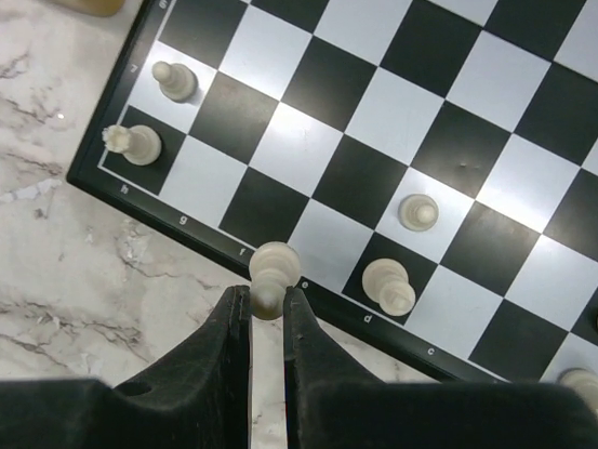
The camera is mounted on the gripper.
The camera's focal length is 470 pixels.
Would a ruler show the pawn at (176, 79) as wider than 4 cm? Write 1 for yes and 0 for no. 0
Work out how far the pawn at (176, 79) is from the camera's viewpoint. 20.0 cm
